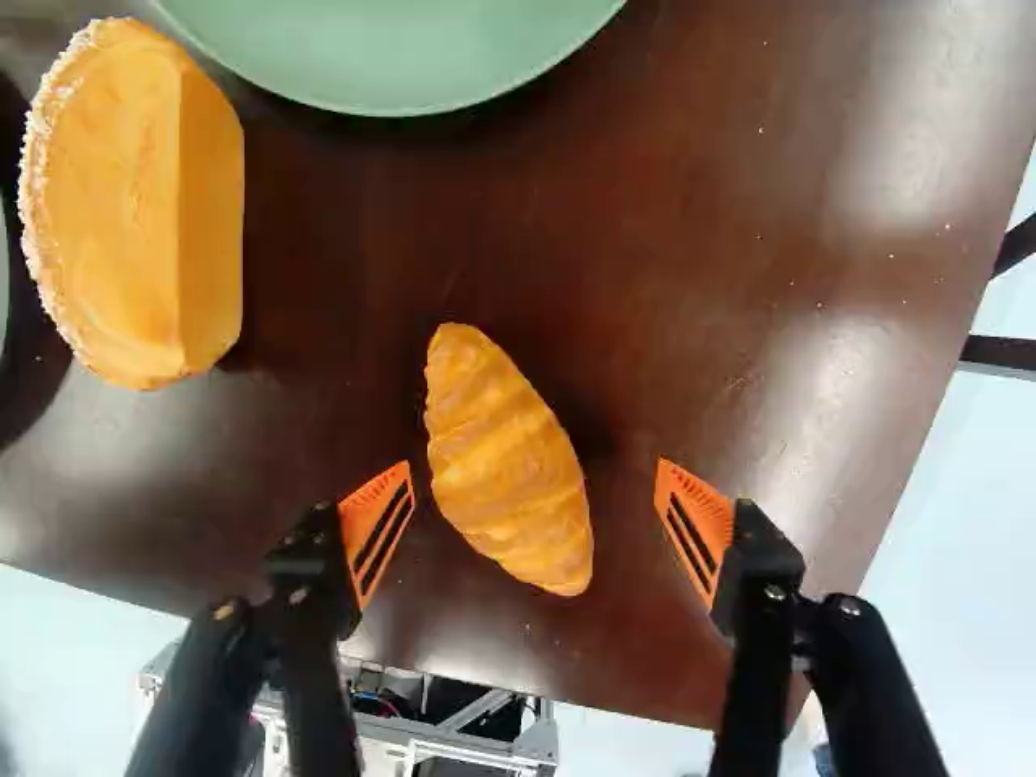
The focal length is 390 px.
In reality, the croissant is 2.5 inches wide.
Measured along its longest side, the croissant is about 4.4 inches.
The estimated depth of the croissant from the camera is 6.2 inches.
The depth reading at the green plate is 6.4 inches.
